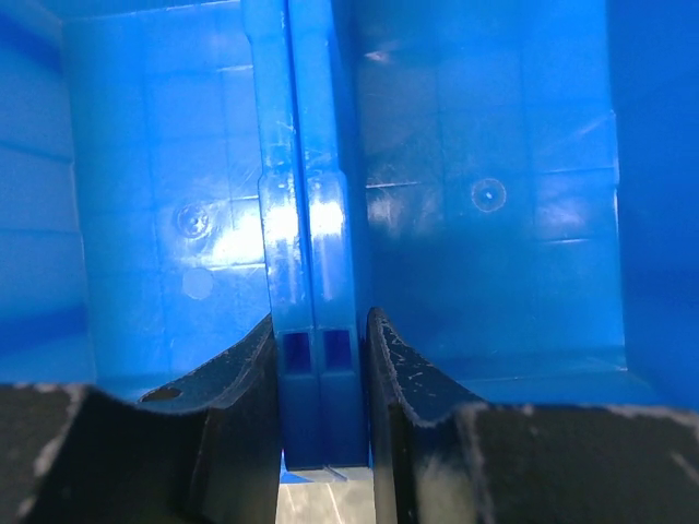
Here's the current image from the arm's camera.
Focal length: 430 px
Query: What's the z-distance of the point at column 331, row 161 from the camera? (Unit: inches)
Result: 4.5 inches.
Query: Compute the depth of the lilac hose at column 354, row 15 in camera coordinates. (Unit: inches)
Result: No lilac hose in this image.
Query: quick q: the bin at column 492, row 197 farther from cam than the point at column 686, row 299? Answer yes or no.
Result: Yes.
Query: How far does the camera sit from the point at column 271, row 354? (Unit: inches)
Result: 4.2 inches.
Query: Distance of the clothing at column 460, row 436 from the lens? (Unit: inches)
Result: Not in this picture.
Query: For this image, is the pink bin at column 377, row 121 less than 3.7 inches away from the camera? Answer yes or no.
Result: Not in this picture.
